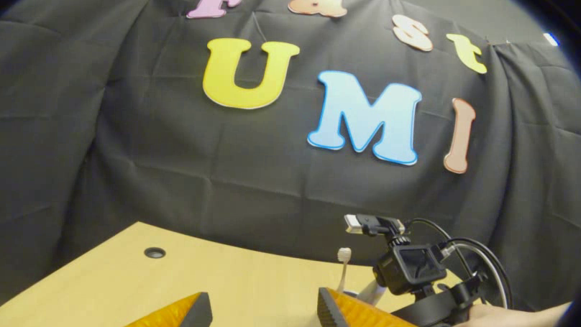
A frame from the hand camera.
the spot at <228, 255> to the light wooden desktop near <236, 284> straight line (inches): 6.1
the spot at <70, 178> depth value (inches): 24.4
the light wooden desktop near <236, 284> compared to the spot at <231, 218>, nearer: light wooden desktop near <236, 284>
nearer item, the spot at <228, 255> vs the spot at <223, 240>: spot at <228, 255>
